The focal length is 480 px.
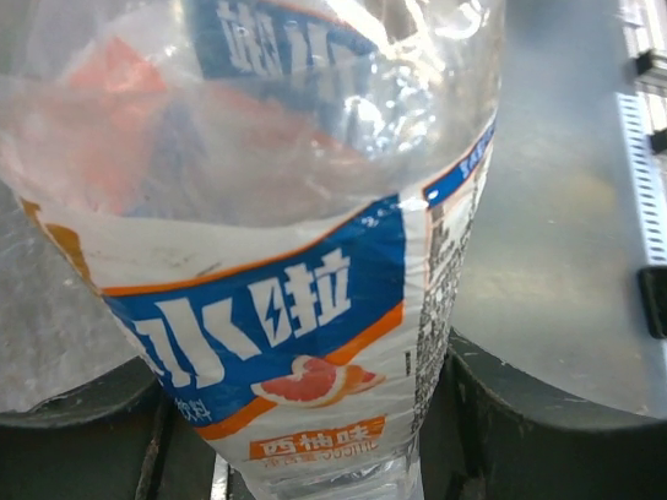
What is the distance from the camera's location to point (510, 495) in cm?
6.7

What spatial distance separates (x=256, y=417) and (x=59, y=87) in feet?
0.183

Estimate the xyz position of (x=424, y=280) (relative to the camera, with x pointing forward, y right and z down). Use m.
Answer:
(0.062, 0.012, 0.004)

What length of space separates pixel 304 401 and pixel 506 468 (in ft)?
0.101

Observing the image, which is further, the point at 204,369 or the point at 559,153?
the point at 559,153

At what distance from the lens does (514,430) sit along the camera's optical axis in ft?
0.214

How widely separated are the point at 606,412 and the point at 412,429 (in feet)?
0.122

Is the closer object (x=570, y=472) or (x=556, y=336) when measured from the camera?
(x=570, y=472)

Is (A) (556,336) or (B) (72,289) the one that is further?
(A) (556,336)

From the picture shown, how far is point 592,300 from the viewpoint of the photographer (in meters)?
0.511

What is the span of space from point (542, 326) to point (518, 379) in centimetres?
43.0

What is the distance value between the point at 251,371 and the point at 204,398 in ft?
0.041

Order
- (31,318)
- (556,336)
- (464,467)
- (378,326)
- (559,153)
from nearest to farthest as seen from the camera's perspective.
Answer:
(378,326), (464,467), (31,318), (556,336), (559,153)

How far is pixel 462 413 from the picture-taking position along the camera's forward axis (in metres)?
0.088

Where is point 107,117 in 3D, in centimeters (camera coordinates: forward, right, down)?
(5.4, -2.6, -1.5)

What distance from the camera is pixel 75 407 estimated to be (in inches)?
2.80

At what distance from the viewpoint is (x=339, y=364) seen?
0.228 feet

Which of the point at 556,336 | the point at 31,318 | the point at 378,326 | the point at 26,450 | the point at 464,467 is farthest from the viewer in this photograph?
the point at 556,336

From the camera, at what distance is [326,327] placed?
0.063 metres

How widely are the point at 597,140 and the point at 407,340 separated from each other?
2.008 feet

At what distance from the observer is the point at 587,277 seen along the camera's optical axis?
0.517 m

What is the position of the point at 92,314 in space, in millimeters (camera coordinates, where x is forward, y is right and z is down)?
(353, -180, 48)

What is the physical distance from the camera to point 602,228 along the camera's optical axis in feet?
1.786
